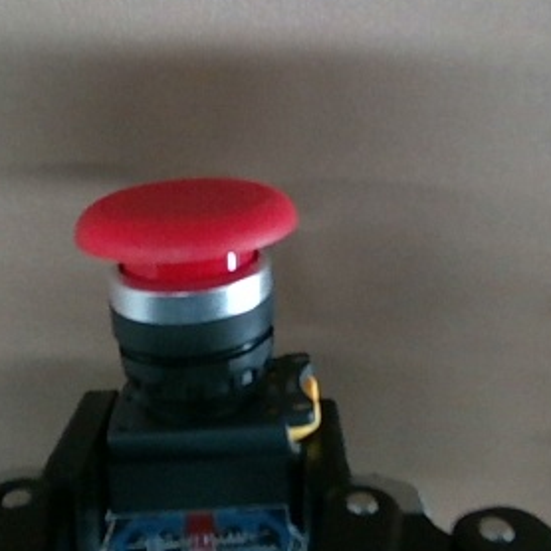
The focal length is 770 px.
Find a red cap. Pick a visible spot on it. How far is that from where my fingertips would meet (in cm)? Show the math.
Where the fingertips would meet: at (214, 443), depth ≈ 16.4 cm
Red cap: at (177, 234), depth ≈ 12.7 cm
Ahead = object depth - fingertip depth = 12.7 - 16.4 = -3.7 cm
Right of the fingertips ≈ -0.4 cm
Down from the fingertips ≈ -4.8 cm
Total distance = √(ahead² + right² + down²) = √((-3.7)² + (-0.4)² + (-4.8)²) = 6.1 cm
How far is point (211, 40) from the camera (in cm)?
16.8
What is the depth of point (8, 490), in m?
0.119
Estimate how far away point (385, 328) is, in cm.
18.4
